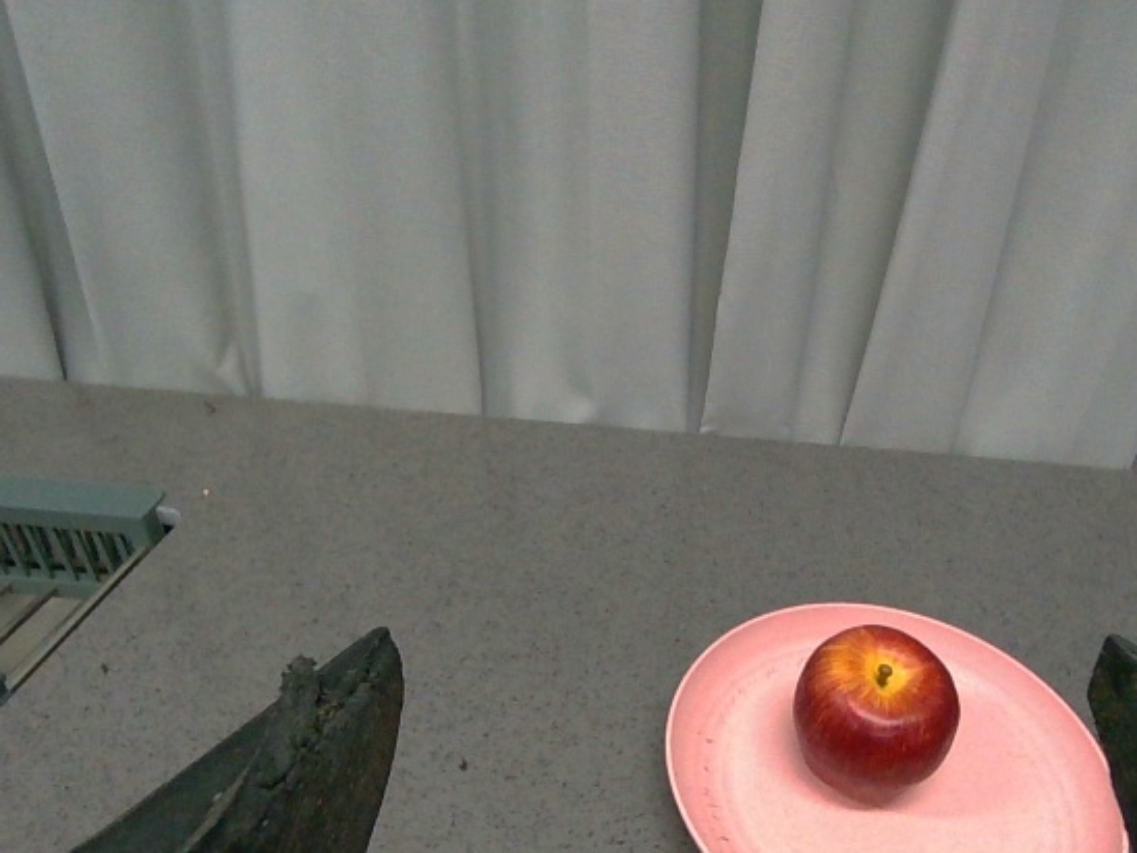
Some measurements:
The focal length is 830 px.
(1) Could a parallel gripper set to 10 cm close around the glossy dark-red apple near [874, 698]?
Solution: Yes.
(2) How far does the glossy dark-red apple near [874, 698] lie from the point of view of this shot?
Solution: Its depth is about 387 mm.
